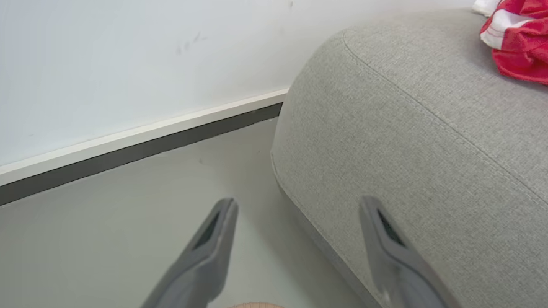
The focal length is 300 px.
Q1. Please tell me whether the spot at (449, 67) or the white wall at (80, 39) is farther from the camera. Reply in plain English.
A1. Probably the white wall at (80, 39).

Q2. Quick one: the spot at (186, 272) or the spot at (25, 240), which is farther out from the camera? Reply in plain English.
A2. Farther: the spot at (25, 240)

Q3. Please identify which of the spot at (286, 277) and the spot at (169, 127) is nearest the camera. Reply in plain English.
A3. The spot at (286, 277) is the nearer one.

Q4. Judge whether the spot at (231, 121) lies more than 900 millimetres away from the camera. (Y/N)
A4. N.

Q5. Depth to the spot at (157, 41), please. Roughly is fine. Reply in plain English.
A5. Somewhere near 477 millimetres.

